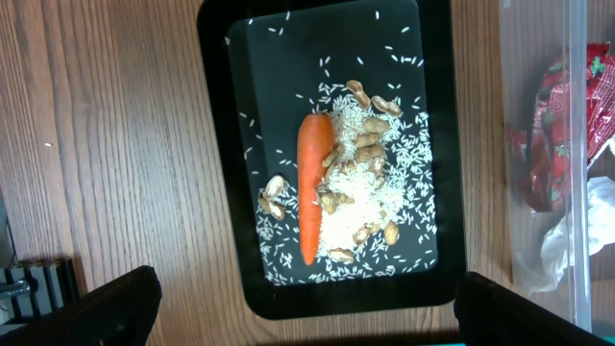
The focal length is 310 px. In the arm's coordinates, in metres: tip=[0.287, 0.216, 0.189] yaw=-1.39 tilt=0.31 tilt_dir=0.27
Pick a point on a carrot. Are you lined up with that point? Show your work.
Carrot: pixel (317, 135)
Going straight down, the gripper lands at: (313, 185)
Offset right in the picture: about 0.002 m
Offset up in the picture: about 0.041 m
Picture right, in the arm's axes = (cos(yaw), sin(yaw)) = (cos(-1.39), sin(-1.39)) = (0.180, -0.984)
Picture up, in the arm's axes = (-sin(yaw), cos(yaw)) = (0.984, 0.180)
Move = offset right * picture right + offset up * picture up = 0.002 * (0.180, -0.984) + 0.041 * (0.984, 0.180) = (0.041, 0.005) m
Target = tip + move = (0.287, 0.216) + (0.041, 0.005) = (0.328, 0.221) m
Distance to move = sqrt(0.041^2 + 0.005^2) = 0.041 m
Lined up (within 0.02 m)? 0.041 >= 0.02, so no
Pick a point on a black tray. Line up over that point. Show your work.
Black tray: pixel (421, 288)
Going straight down, the gripper lands at: (313, 185)
Offset right in the picture: about 0.103 m
Offset up in the picture: about -0.101 m
Picture right, in the arm's axes = (cos(yaw), sin(yaw)) = (cos(-1.39), sin(-1.39)) = (0.180, -0.984)
Picture up, in the arm's axes = (-sin(yaw), cos(yaw)) = (0.984, 0.180)
Move = offset right * picture right + offset up * picture up = 0.103 * (0.180, -0.984) + (-0.101) * (0.984, 0.180) = (-0.081, -0.120) m
Target = tip + move = (0.287, 0.216) + (-0.081, -0.120) = (0.206, 0.096) m
Distance to move = sqrt((-0.081)^2 + (-0.120)^2) = 0.145 m
Lined up already (within 0.02 m)? 0.145 >= 0.02, so no
